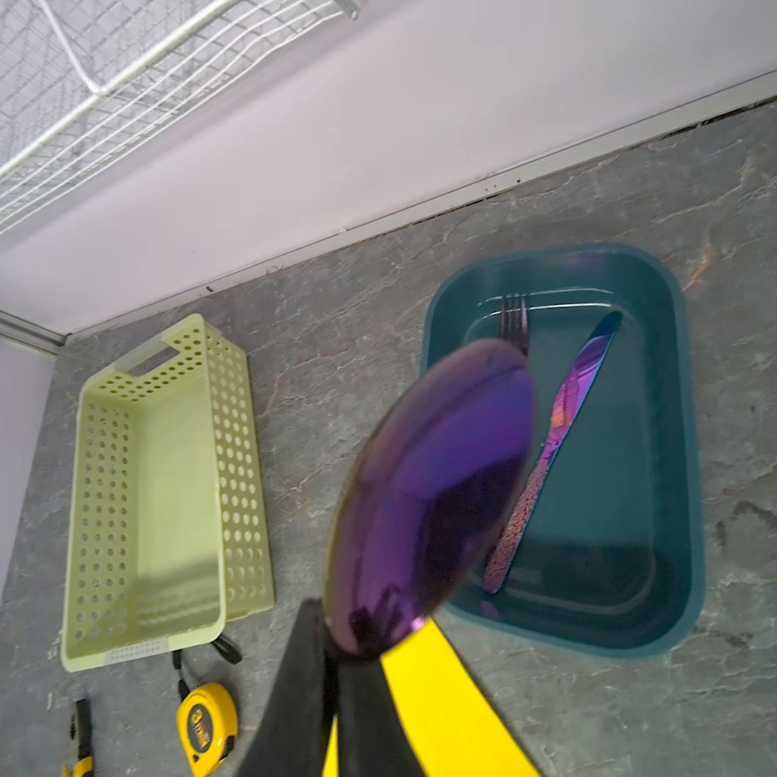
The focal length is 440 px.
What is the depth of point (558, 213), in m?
0.39
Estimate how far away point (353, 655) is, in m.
0.07
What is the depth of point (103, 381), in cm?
53.7
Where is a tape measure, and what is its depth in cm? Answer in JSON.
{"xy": [206, 710], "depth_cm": 39.2}
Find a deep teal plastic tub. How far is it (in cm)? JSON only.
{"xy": [603, 589], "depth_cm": 29.5}
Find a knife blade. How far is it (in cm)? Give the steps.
Location: (573, 392)
Edge pixels: (484, 590), (608, 313)
Size in pixels = sqrt((608 - 484)^2 + (590 - 313)^2) = 303 px
Actual size: about 22.0 cm
Depth = focal length * actual size / size in pixels = 440 * 22.0 / 303 = 31.9 cm
